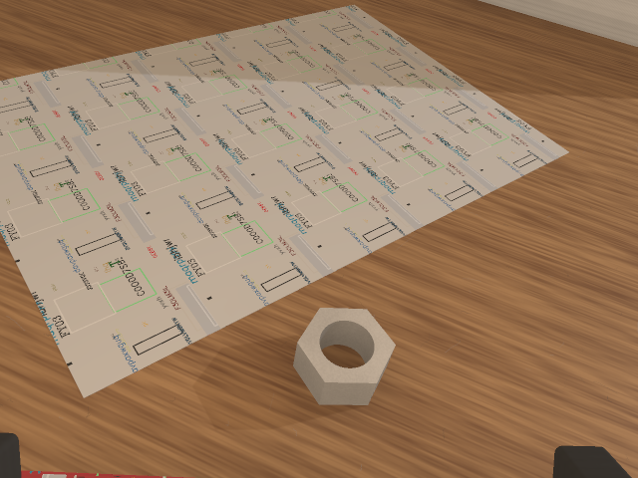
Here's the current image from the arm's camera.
Q: Find the depth of the nut at (352, 336). Report lengths in centimeters. Reply in plain English.
A: The depth is 22.1 centimetres.
Q: what depth is point (388, 291) at
Report lengths in centimeters. Reply in plain English.
A: Close to 24.9 centimetres.
Q: Work out how far point (118, 349) is from the camera's viewpoint. Report lengths in centimeters. Reply in plain English.
A: 21.2 centimetres.
Q: the depth at point (33, 75) (centimeters)? Reply in plain English.
A: Around 32.5 centimetres.
Q: Which one is more distant from the lens: point (295, 327) or point (122, 191)? Reply in plain English.
A: My answer is point (122, 191).
Q: What depth would a depth sensor at the camera report for point (65, 23) (centimeters)? Reply in plain English.
A: I'd say 37.0 centimetres.
